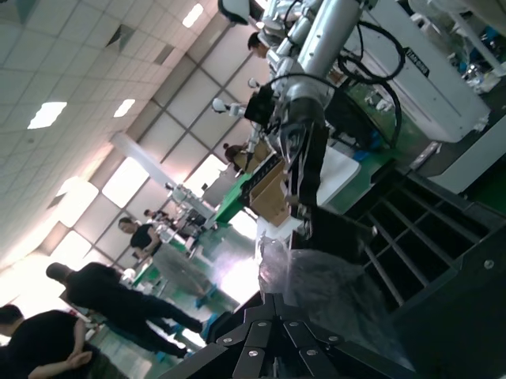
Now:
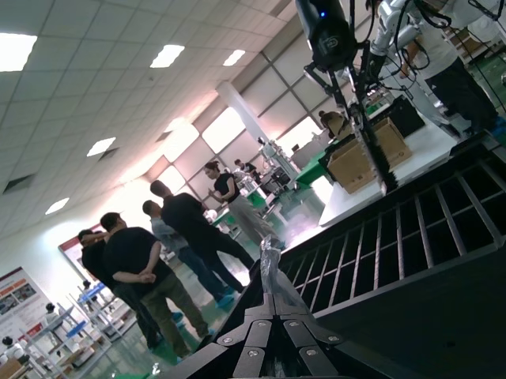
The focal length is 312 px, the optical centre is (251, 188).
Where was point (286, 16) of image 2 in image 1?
[171, 63]
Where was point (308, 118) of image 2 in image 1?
[211, 155]
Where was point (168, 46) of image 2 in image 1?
[48, 104]
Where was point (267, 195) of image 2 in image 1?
[186, 240]
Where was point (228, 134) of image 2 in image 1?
[132, 185]
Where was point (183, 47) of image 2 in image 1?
[65, 103]
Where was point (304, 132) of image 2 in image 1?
[210, 170]
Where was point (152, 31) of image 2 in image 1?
[25, 91]
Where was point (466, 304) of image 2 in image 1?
[444, 329]
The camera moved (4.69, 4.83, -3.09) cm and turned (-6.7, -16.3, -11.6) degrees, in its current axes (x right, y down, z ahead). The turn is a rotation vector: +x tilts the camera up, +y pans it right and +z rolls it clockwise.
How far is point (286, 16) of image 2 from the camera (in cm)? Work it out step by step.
In image 1: (171, 63)
Lens distortion: small
Without the rotation = (171, 63) rotated by (6.7, 16.3, 11.6) degrees = (290, 16)
Disparity in x = 290 - 286 = 4 px, too small to triangulate
Depth by eye: about 658.3 cm
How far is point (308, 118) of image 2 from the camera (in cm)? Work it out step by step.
In image 1: (211, 155)
Lens distortion: small
Without the rotation = (211, 155) rotated by (6.7, 16.3, 11.6) degrees = (311, 119)
Disparity in x = 311 - 308 = 3 px, too small to triangulate
Depth by eye: about 714.0 cm
